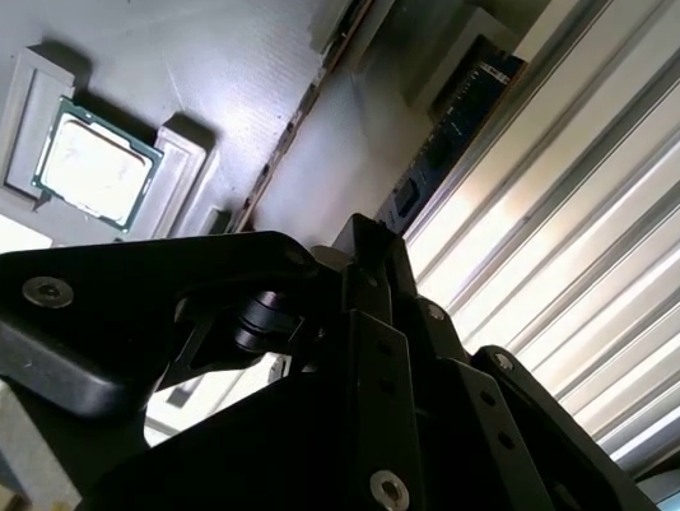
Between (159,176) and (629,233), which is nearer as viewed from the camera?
(159,176)

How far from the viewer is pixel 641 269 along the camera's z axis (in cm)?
21.6

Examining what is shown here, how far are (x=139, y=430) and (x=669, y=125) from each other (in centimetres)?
20.3

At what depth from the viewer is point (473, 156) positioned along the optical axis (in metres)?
0.193

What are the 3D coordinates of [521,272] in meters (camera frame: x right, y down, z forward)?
(0.079, 0.007, 0.218)

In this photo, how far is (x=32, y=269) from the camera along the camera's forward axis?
3.02 inches

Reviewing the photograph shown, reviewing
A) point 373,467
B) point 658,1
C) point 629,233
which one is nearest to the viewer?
point 373,467

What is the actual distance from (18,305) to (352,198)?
140 mm

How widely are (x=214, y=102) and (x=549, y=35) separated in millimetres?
118

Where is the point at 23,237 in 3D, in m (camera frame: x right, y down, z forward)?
(-0.136, -0.008, 0.216)

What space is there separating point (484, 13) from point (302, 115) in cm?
6.7

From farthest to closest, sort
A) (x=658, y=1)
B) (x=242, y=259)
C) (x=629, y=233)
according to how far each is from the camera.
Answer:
(x=629, y=233) > (x=658, y=1) > (x=242, y=259)

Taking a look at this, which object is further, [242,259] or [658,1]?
[658,1]

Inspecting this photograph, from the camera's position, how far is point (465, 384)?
0.089 meters

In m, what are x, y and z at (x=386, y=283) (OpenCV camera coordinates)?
(0.011, 0.007, 0.122)

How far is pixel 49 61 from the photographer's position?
16.6 centimetres

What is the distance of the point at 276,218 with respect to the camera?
0.202m

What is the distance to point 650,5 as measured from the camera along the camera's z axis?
16.6cm

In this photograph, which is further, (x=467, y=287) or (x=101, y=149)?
(x=467, y=287)

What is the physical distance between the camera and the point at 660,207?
201mm

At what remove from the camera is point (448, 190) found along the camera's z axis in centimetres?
20.0

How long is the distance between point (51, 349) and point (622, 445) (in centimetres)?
29.4

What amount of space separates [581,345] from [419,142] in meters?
0.131
